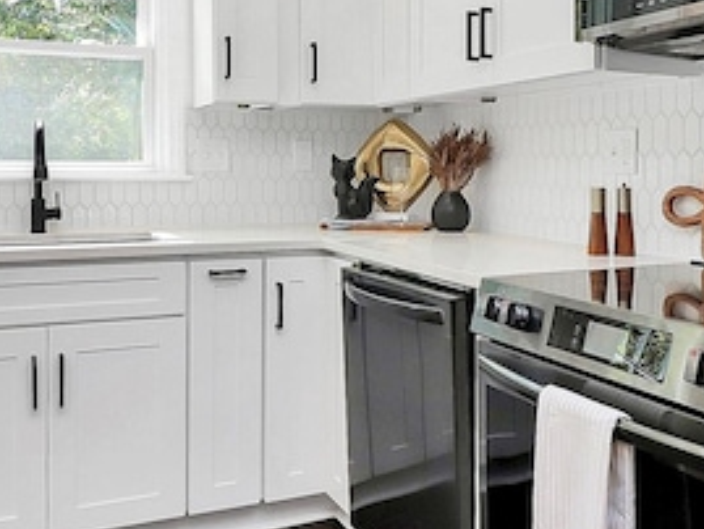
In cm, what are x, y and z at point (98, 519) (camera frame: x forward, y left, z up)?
(256, 74, -73)

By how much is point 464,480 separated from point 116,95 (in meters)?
2.00

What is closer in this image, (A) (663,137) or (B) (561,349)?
(B) (561,349)

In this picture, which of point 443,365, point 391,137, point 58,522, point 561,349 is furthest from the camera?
point 391,137

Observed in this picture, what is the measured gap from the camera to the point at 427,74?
272 centimetres

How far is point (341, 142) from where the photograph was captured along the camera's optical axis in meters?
3.45

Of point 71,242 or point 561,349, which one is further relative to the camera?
point 71,242

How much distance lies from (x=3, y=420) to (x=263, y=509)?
0.87 metres

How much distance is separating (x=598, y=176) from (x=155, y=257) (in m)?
1.33

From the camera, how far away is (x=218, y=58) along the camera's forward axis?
2903 millimetres

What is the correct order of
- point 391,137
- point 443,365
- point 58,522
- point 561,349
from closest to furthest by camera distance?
point 561,349 → point 443,365 → point 58,522 → point 391,137

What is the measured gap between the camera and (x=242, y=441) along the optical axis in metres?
2.72

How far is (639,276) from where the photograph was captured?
1.85m

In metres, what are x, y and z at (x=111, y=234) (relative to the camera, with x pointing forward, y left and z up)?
(2.96, 0.84, 0.11)

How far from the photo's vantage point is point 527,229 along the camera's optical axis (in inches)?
110

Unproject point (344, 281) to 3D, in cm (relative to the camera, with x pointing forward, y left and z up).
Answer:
(254, 2, -4)

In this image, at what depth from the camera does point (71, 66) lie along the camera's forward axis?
310cm

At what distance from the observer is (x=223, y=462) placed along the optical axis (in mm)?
2701

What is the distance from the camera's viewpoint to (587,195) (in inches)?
98.7

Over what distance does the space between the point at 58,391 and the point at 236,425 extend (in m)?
0.55

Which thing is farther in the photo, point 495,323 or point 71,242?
point 71,242

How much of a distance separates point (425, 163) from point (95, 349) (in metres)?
1.25

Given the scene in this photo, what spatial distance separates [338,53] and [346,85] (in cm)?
12
